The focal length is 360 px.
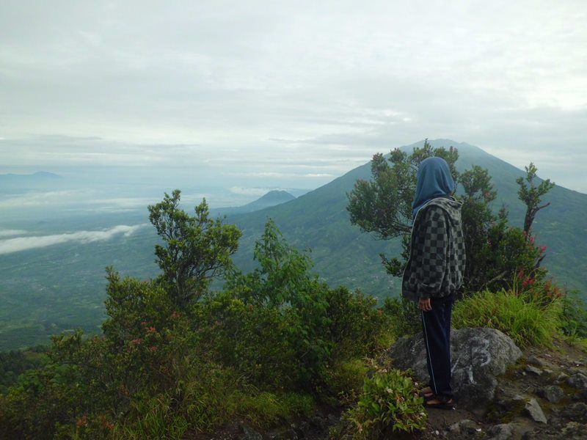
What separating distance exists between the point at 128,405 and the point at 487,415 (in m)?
4.78

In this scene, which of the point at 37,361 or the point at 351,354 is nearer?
the point at 351,354

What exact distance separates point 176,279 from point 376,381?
21.8ft

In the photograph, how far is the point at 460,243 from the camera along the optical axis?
4523 millimetres

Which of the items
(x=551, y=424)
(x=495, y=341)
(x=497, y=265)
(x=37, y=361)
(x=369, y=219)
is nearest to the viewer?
(x=551, y=424)

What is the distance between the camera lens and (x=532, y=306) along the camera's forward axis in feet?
20.7

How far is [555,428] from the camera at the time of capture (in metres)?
3.80

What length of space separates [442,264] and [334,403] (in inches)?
143

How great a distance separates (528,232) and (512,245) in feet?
5.95

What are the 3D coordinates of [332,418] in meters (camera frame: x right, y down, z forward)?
(0.66, 3.33, 6.03)

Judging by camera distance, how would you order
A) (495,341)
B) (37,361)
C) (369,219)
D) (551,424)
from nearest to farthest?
(551,424) → (495,341) → (369,219) → (37,361)

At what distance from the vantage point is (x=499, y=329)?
5891mm

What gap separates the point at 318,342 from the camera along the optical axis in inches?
259

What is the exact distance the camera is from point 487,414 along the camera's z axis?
4.35 meters

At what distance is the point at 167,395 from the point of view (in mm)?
5043

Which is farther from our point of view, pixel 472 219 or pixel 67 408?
pixel 472 219

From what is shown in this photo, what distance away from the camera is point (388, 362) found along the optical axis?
247 inches

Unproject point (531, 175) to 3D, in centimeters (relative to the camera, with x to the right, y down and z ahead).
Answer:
(876, -163, 1321)

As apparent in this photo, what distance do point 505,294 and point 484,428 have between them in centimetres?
353

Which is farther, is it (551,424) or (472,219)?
(472,219)

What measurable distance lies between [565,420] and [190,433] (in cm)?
452

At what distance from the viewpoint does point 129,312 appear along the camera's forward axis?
21.8ft

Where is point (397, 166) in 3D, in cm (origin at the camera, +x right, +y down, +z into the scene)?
(445, -231, 1541)
